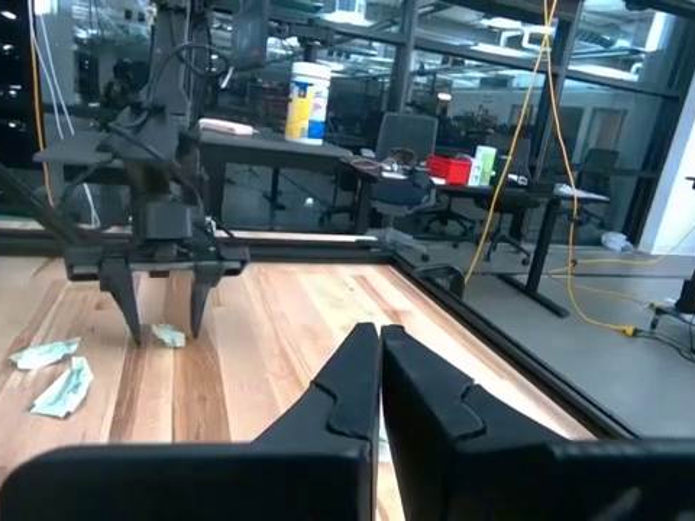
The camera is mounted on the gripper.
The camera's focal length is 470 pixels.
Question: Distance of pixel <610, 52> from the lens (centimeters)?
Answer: 406.2 centimeters

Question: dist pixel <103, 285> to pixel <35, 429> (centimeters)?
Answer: 16.5 centimeters

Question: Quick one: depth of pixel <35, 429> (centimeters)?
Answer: 33.9 centimeters

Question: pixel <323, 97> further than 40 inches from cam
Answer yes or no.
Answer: yes

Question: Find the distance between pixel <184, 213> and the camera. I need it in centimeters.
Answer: 45.4 centimeters

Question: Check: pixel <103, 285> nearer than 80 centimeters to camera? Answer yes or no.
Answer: yes

